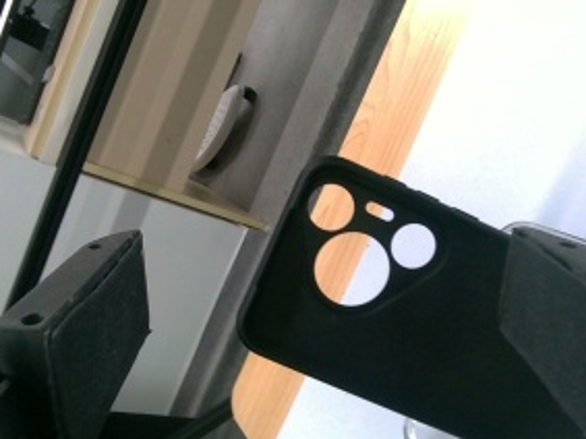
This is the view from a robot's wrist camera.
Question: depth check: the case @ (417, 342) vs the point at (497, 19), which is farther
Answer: the point at (497, 19)

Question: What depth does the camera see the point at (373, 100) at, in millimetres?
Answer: 396 millimetres

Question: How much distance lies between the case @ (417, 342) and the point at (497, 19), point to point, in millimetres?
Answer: 232 millimetres

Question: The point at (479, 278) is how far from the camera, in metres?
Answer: 0.172 metres

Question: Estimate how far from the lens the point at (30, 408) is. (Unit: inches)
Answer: 2.5 inches

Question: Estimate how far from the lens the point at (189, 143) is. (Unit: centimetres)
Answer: 132.5 centimetres

